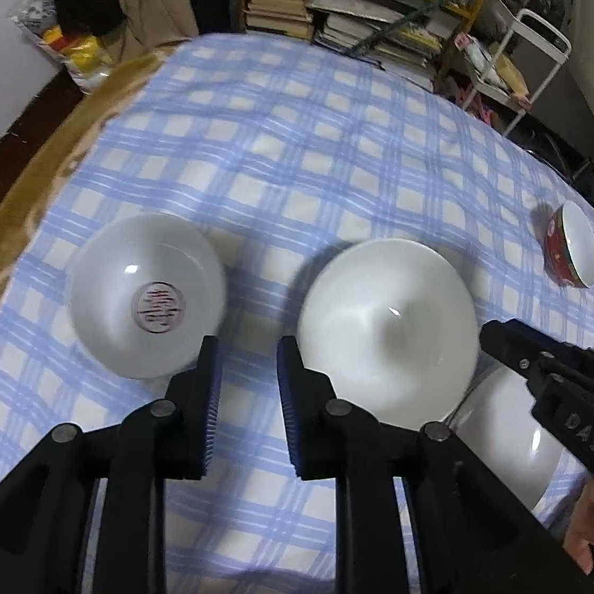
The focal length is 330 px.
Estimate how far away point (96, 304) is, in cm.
22.6
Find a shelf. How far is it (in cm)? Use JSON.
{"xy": [360, 9], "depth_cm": 70.9}
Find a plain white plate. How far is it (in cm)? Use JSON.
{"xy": [386, 331], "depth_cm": 24.8}
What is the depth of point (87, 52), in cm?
73.5
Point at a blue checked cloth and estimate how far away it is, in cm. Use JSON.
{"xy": [307, 141], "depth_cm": 31.3}
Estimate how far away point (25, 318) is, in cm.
24.4
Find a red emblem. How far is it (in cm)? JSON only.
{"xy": [149, 294], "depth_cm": 25.2}
